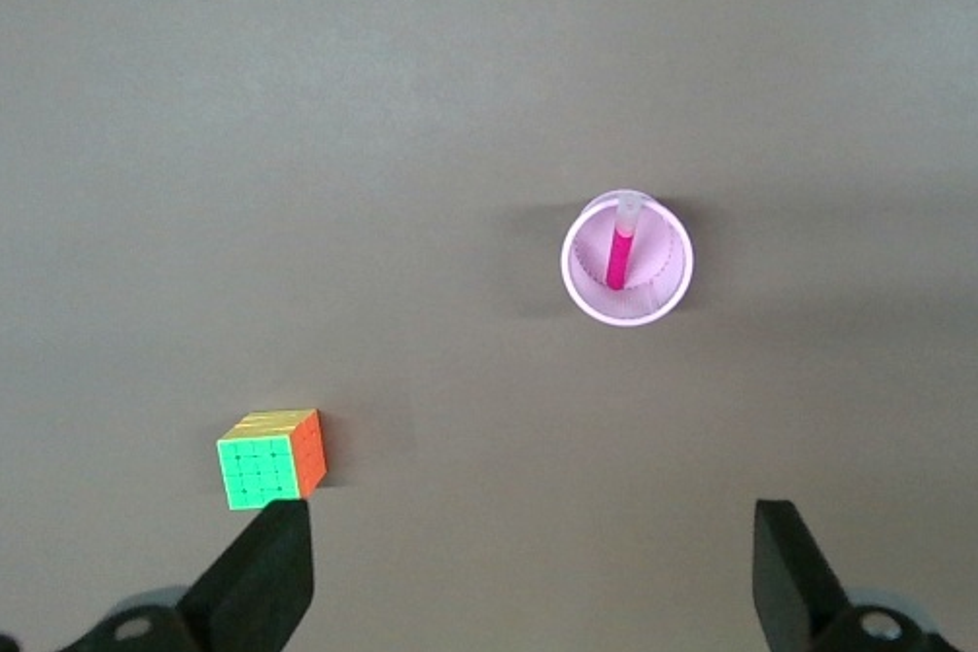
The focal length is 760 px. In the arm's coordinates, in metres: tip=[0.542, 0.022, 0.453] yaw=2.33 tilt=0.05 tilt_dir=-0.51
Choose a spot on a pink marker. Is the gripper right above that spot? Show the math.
Pink marker: pixel (619, 255)
Going straight down, the gripper lands at: (598, 281)
Gap right in the image ≈ 0.018 m
Gap up in the image ≈ 0.023 m
Image right, in the arm's axes = (cos(yaw), sin(yaw)) = (cos(2.33), sin(2.33)) = (-0.688, 0.725)
Image up, in the arm's axes = (-sin(yaw), cos(yaw)) = (-0.725, -0.688)
Move = gap right × image right + gap up × image up = 0.018 × (-0.688, 0.725) + 0.023 × (-0.725, -0.688) = (-0.029, -0.003) m
New position = tip + move = (0.542, 0.022) + (-0.029, -0.003) = (0.513, 0.019) m
Distance to move = √((-0.029)² + (-0.003)²) = 0.029 m
Lined up (within 0.02 m)? 0.029 ≥ 0.02, so no
